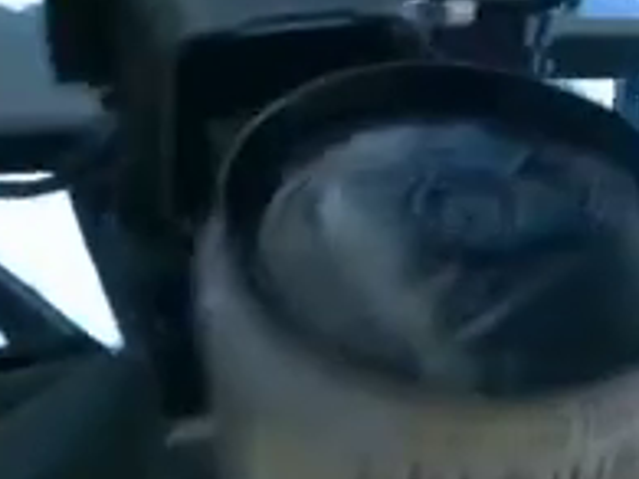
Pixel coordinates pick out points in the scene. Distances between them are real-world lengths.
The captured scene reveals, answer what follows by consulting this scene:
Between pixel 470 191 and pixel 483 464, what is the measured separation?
0.114ft

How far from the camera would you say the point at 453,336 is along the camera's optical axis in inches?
4.58

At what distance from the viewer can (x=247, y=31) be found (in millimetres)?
180

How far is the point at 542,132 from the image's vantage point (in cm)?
13.9

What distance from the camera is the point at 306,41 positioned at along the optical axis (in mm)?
184

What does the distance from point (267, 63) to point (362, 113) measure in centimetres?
5.2

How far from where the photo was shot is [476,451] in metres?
0.112

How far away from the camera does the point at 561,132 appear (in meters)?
0.139

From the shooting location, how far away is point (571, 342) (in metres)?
0.117

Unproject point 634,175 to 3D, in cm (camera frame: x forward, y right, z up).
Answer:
(13.6, 4.1, 0.8)

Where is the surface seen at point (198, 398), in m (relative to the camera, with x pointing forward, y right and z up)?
(0.197, -0.022, -0.029)

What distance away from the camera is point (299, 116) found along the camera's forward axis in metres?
0.136

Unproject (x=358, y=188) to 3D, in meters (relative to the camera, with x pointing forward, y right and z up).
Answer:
(0.129, 0.005, 0.006)

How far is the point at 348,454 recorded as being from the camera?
11.5cm
